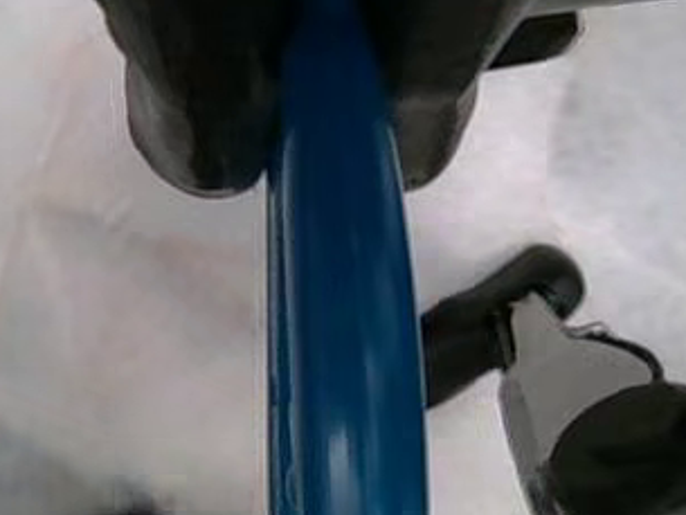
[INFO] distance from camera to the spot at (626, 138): 74.4 cm
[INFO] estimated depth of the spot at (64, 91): 66.9 cm
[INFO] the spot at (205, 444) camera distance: 74.0 cm
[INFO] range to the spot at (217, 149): 8.0 cm
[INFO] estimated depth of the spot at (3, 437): 70.9 cm
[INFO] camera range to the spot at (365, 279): 6.6 cm
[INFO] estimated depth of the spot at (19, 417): 70.8 cm
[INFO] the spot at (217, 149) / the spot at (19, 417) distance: 69.0 cm
